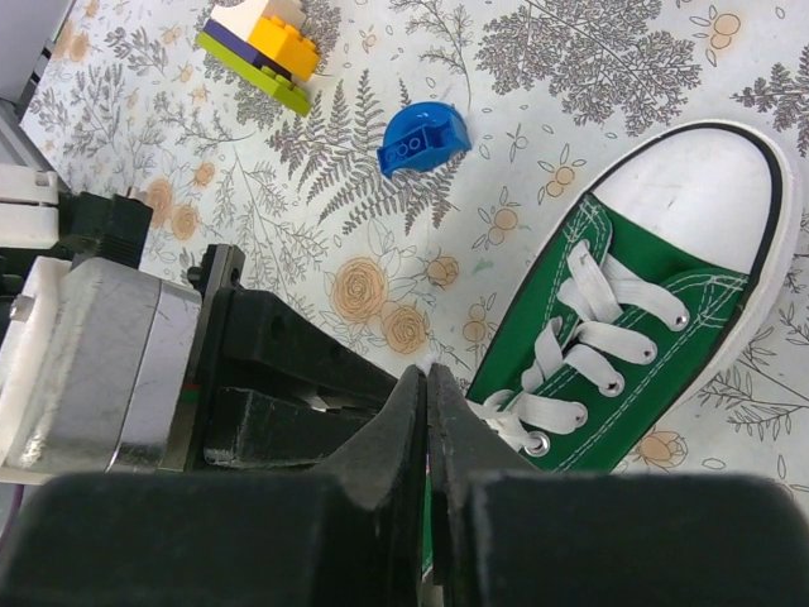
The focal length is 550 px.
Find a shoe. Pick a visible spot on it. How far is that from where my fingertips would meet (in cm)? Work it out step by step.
Where the fingertips would meet: at (428, 377), depth: about 14.9 cm
Shoe: at (640, 309), depth: about 19.9 cm
Ahead = object depth - fingertip depth = 19.9 - 14.9 = 5.0 cm
Right of the fingertips: about 7.7 cm
Down from the fingertips: about -1.8 cm
Total distance = sqrt(ahead^2 + right^2 + down^2) = sqrt(5.0^2 + 7.7^2 + (-1.8)^2) = 9.4 cm
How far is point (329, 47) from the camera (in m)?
0.36
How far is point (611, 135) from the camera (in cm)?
26.7
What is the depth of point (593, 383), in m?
0.20
